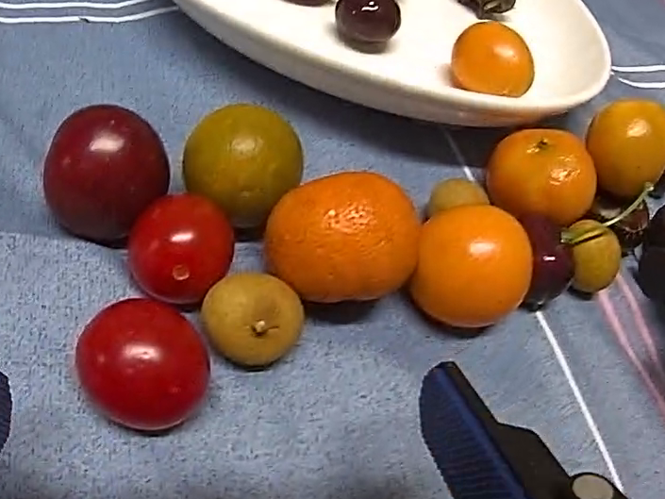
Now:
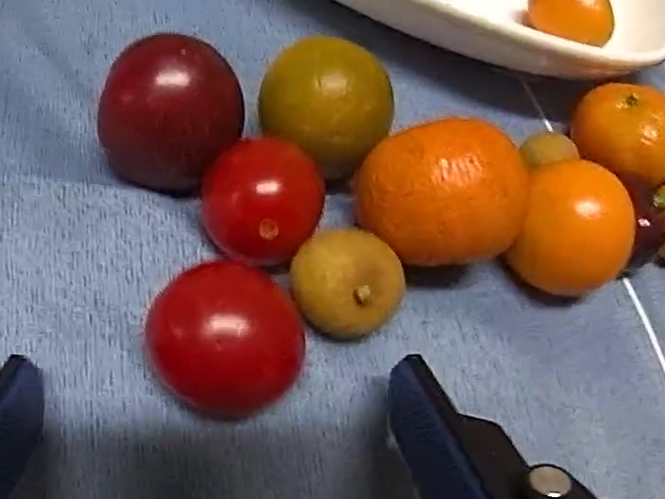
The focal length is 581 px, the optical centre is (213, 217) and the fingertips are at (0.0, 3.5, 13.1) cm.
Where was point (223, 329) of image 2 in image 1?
[137, 357]
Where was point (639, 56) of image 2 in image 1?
[557, 101]
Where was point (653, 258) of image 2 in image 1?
[565, 291]
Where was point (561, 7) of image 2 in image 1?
[481, 61]
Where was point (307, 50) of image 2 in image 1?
[222, 117]
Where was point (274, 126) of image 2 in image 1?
[194, 184]
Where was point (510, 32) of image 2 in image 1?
[423, 91]
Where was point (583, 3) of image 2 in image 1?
[502, 56]
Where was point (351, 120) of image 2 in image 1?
[257, 177]
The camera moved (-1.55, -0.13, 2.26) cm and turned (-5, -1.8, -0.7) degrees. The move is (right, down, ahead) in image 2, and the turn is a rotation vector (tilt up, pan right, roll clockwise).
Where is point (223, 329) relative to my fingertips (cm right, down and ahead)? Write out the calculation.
Same point in image 1: (137, 357)
Lens distortion: small
Corrected for the turn = (137, 357) rotated by (5, 1.8, 0.7) degrees = (155, 303)
Shift in x = 155 - 223 = -68 px
Pixels from centre = 155 - 213 = -58 px
Depth = (focal length * move right - pixels from centre * move ahead) / shift = (581 * (-1.55) - (-58) * 2.26) / (-68) = (-900.55 - (-131.08)) / (-68) = -769.47 / (-68) = 11.3 cm
Right of the camera = (x - centre x) * depth / focal length = (223 - 213) * 11.3 / 581 = 0.2 cm
Down from the camera = (y - centre y) * depth / focal length = (329 - 217) * 11.3 / 581 = 2.2 cm
From the fingertips = (right, down, depth) - fingertips = (0.2, 2.2, 11.3) - (0.0, 3.5, 13.1) = (0.2, -1.3, -1.8) cm
Between the fingers? maybe
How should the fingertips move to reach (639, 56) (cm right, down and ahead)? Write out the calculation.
Same point in image 1: (557, 101)
Lens distortion: too large to triangulate
Depth ≈ 16.0 cm
Right of the camera ≈ 15.2 cm
Down from the camera ≈ -5.7 cm
From the fingertips = (right, down, depth) - fingertips = (15.2, -5.7, 16.0) - (0.0, 3.5, 13.1) = (15.2, -9.2, 2.9) cm
Between the fingers? no
